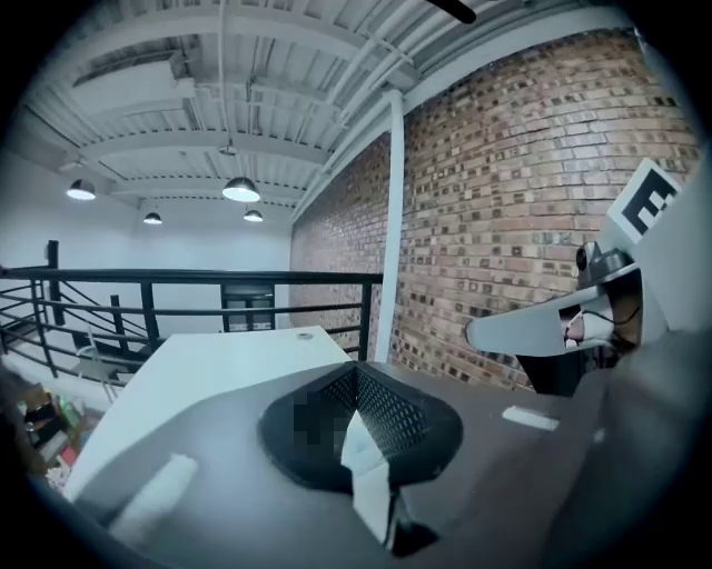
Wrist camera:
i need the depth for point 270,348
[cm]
48.8
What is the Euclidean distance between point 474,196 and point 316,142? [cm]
267.3
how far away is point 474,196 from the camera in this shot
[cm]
71.0
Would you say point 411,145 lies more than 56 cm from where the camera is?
Yes
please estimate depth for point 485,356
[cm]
65.6
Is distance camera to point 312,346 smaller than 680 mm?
Yes
